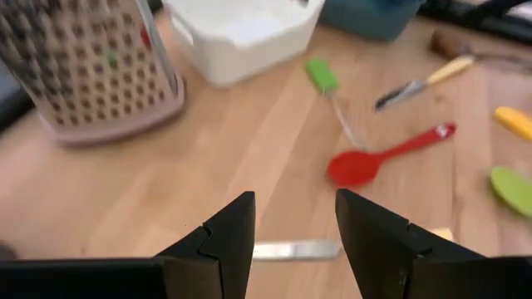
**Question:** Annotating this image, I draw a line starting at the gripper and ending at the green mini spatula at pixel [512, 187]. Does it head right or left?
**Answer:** Right

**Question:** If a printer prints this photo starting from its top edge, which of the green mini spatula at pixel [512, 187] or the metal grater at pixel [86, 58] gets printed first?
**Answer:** The metal grater

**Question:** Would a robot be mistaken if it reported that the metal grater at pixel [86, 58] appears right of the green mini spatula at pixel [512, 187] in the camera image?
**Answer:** Yes

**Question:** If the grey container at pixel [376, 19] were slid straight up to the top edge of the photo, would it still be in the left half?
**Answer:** No

